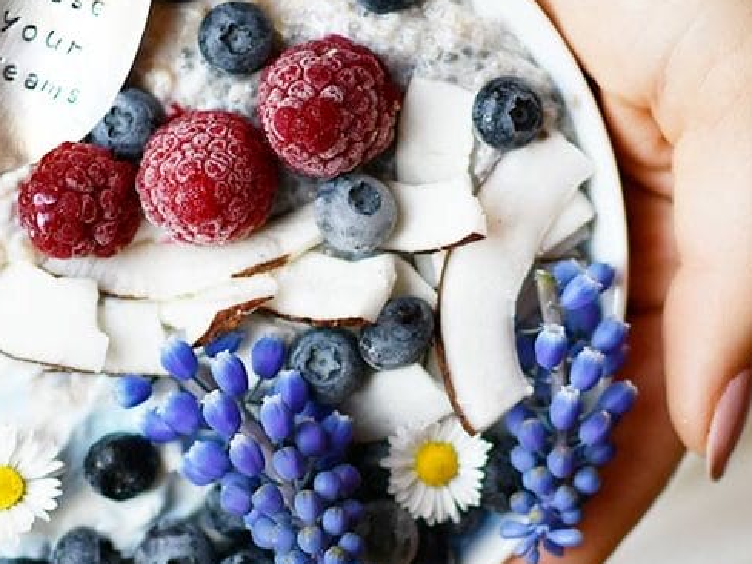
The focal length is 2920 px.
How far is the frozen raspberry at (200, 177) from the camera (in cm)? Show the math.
Edge pixels: (136, 177), (280, 177)
Real size ~ 2.3 cm
Size in pixels = 280 - 136 = 144 px
Depth = focal length * real size / size in pixels = 2920 * 2.3 / 144 = 46.6 cm
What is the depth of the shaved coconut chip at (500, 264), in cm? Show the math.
Edge pixels: (564, 136), (464, 423)
Real size ~ 5.0 cm
Size in pixels = sqrt((564 - 464)**2 + (423 - 136)**2) = 304 px
Depth = focal length * real size / size in pixels = 2920 * 5.0 / 304 = 48.0 cm
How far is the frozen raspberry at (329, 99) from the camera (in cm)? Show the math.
Edge pixels: (257, 104), (401, 104)
Real size ~ 2.3 cm
Size in pixels = 401 - 257 = 144 px
Depth = focal length * real size / size in pixels = 2920 * 2.3 / 144 = 46.6 cm
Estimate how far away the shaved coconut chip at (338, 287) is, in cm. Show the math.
Edge pixels: (274, 277), (396, 282)
Real size ~ 2.0 cm
Size in pixels = sqrt((396 - 274)**2 + (282 - 277)**2) = 122 px
Depth = focal length * real size / size in pixels = 2920 * 2.0 / 122 = 47.9 cm
